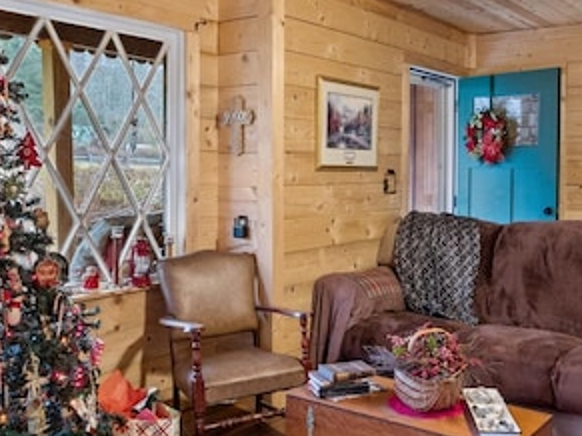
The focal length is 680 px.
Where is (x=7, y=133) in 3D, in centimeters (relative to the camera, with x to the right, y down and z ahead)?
(-98, -30, 243)

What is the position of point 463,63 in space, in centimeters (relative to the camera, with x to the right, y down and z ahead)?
(138, -124, 524)

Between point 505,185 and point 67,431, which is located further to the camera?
point 505,185

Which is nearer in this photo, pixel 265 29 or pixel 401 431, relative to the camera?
pixel 401 431

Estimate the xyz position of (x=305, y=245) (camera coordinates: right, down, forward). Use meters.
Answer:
(0.09, 0.14, 3.90)

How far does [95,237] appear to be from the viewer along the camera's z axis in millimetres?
3424

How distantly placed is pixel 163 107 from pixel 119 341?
122 cm

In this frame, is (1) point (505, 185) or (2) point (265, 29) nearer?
(2) point (265, 29)

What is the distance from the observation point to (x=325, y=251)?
4053 mm

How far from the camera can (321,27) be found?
3854 millimetres

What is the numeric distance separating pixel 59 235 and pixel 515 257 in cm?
240

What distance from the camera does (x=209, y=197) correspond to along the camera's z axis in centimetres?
388

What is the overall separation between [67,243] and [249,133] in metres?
1.07

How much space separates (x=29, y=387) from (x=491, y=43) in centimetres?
423

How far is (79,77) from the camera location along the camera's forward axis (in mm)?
3283

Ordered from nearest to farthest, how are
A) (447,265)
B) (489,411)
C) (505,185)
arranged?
(489,411)
(447,265)
(505,185)

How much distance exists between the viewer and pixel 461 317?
383 centimetres

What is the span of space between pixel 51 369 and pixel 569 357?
7.15ft

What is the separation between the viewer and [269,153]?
143 inches

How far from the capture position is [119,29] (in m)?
3.39

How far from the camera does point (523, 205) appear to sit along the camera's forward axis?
5013 millimetres

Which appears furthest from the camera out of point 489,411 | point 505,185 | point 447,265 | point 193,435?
point 505,185

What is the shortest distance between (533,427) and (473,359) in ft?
2.60
